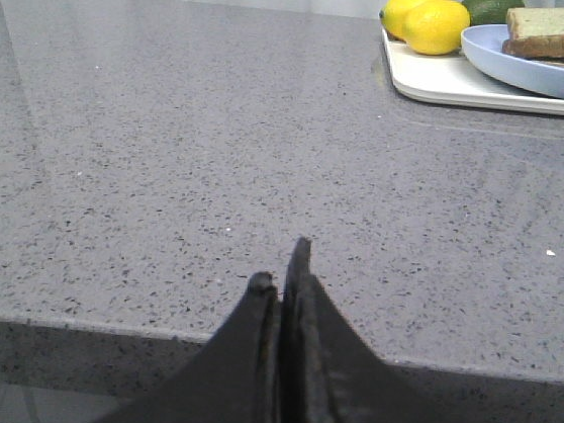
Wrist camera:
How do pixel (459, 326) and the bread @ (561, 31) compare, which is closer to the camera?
pixel (459, 326)
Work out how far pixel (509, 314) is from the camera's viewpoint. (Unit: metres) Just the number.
0.205
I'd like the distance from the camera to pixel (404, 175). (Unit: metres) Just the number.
0.304
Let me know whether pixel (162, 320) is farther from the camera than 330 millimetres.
no
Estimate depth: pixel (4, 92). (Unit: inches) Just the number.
15.1
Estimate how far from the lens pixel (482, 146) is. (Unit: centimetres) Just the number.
34.9
